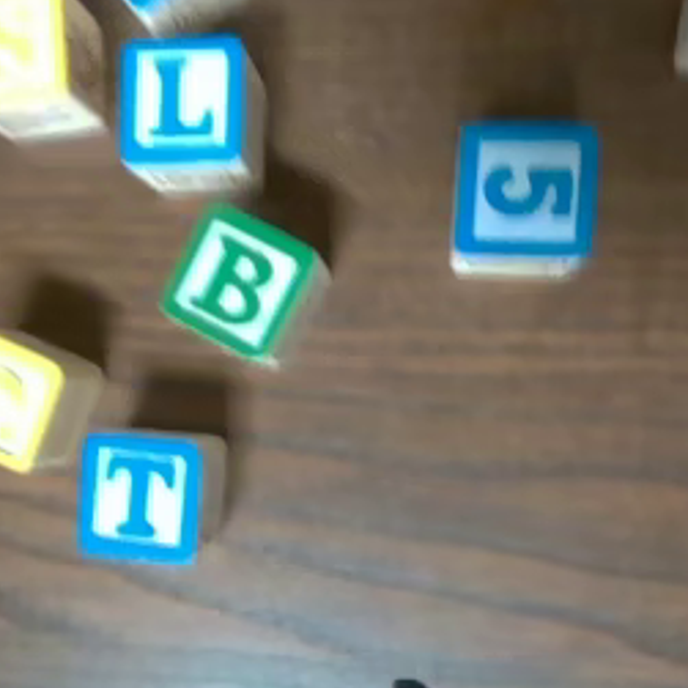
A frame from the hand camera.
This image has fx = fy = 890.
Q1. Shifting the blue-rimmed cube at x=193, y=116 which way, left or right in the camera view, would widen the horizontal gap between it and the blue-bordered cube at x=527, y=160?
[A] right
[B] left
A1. B

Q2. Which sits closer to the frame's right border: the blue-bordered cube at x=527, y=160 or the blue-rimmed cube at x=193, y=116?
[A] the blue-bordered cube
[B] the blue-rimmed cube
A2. A

